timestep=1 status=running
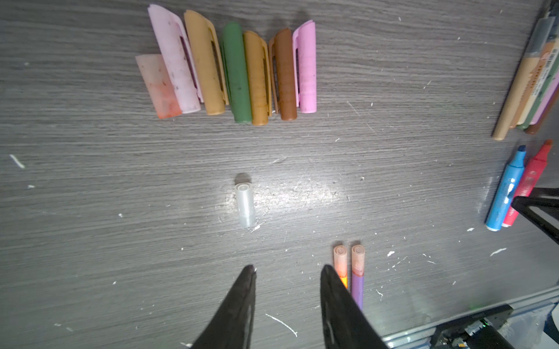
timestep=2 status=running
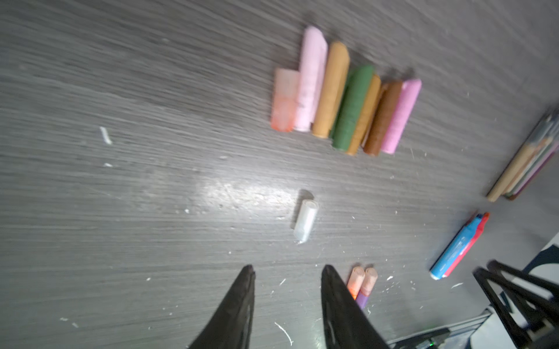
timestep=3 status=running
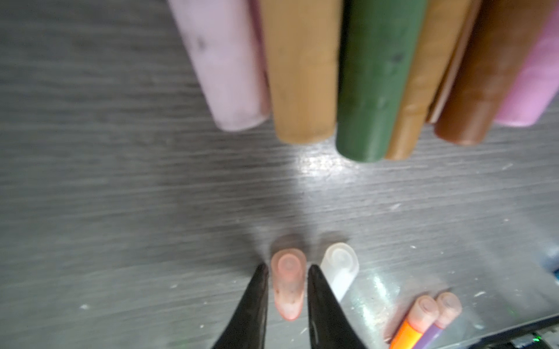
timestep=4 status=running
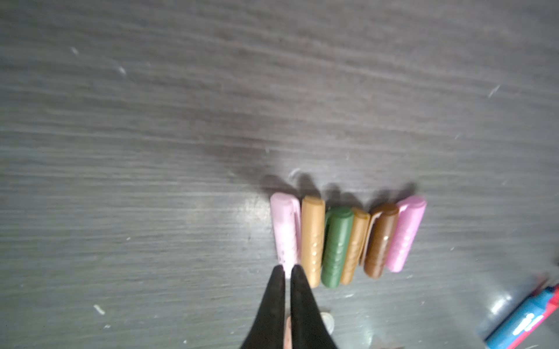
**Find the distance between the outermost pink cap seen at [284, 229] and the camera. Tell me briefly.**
Estimated at 4.4 inches.

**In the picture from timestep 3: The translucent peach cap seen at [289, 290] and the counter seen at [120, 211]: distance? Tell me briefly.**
Estimated: 2.8 inches.

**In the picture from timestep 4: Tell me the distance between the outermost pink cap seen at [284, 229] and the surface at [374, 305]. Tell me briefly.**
Best guess: 5.7 inches.

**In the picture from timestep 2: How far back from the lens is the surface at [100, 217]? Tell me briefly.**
Close to 5.3 inches.

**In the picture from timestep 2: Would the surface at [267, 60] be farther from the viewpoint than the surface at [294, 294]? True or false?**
false

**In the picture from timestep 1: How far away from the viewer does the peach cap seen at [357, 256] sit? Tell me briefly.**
9.3 inches or so.

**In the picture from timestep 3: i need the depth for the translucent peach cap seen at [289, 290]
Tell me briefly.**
Approximately 3.4 inches.

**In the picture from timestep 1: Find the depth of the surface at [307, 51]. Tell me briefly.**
Roughly 5.5 inches.

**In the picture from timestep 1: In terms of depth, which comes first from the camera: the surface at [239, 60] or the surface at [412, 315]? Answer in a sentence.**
Pretty sure it's the surface at [239, 60].

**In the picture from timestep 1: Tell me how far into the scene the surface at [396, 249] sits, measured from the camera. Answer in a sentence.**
The camera is 10.6 inches from the surface at [396, 249].

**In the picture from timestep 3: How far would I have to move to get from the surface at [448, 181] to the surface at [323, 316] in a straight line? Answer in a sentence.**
I get 3.0 inches.

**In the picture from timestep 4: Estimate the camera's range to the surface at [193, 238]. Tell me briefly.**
4.6 inches, roughly.

